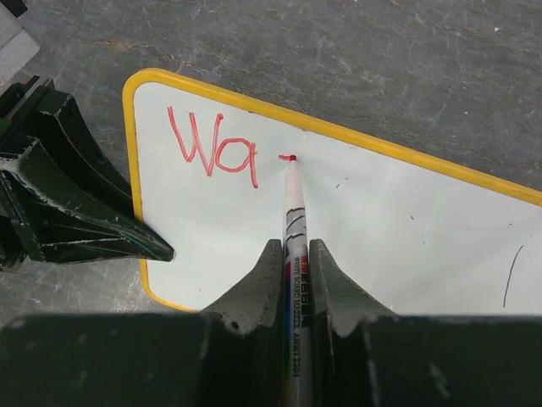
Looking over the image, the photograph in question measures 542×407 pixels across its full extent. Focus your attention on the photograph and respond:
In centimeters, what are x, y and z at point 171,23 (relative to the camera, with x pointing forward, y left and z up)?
(37.0, 9.7, 17.8)

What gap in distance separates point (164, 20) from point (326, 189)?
0.916ft

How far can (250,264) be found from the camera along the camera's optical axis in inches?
10.26

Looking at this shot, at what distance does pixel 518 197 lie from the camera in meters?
0.170

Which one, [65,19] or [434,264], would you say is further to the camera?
[65,19]

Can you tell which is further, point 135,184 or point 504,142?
point 504,142

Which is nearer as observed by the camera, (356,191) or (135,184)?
(356,191)

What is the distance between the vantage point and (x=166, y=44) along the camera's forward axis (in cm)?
36.8

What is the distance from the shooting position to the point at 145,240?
254mm

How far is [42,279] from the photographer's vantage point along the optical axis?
35.0 centimetres

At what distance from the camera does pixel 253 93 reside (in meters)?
0.359

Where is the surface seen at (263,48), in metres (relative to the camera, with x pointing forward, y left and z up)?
(0.363, 0.006, 0.153)

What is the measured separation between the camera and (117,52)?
0.369 m

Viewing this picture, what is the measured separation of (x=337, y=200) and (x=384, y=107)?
0.193 m

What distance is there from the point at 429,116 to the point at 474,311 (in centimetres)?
19.9

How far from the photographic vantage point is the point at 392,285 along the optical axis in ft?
0.770

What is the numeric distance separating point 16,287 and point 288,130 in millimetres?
314

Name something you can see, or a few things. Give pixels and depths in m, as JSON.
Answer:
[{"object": "red marker", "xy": [294, 204], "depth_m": 0.148}]
